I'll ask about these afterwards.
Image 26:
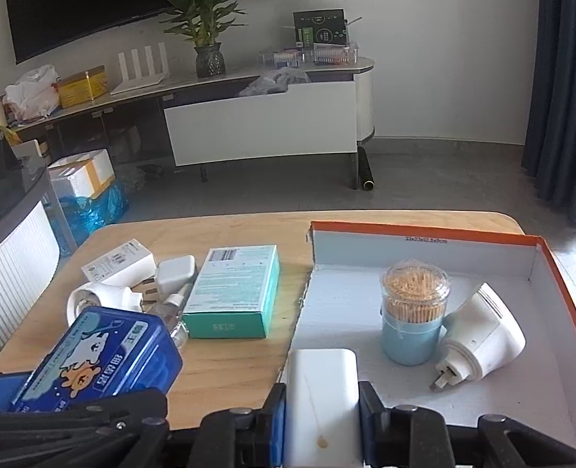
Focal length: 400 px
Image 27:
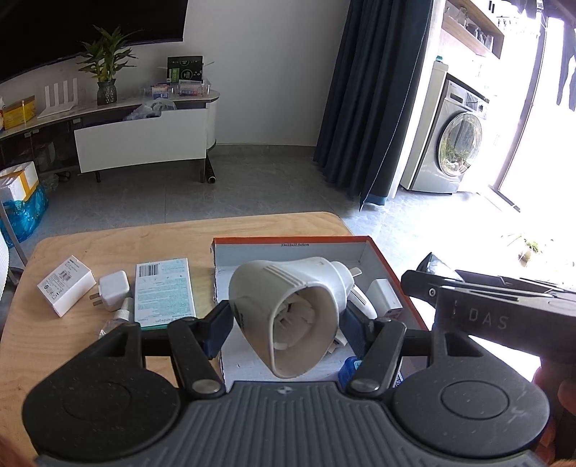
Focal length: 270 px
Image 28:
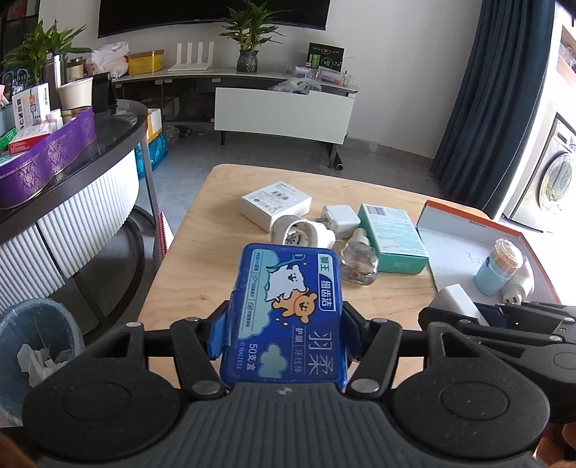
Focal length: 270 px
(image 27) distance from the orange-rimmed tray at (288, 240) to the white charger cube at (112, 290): 9.1 in.
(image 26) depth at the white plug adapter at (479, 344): 9.3 in.
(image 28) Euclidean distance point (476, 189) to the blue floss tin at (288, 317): 55.0 in.
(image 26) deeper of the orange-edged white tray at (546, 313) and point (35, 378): The orange-edged white tray at (546, 313).
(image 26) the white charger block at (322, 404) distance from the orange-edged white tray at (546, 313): 10.8 in.
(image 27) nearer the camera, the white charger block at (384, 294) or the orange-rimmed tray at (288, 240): The white charger block.
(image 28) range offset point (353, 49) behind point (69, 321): 34.1 in.
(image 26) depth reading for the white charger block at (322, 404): 4.3 in.
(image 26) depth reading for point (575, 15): 34.5 in.
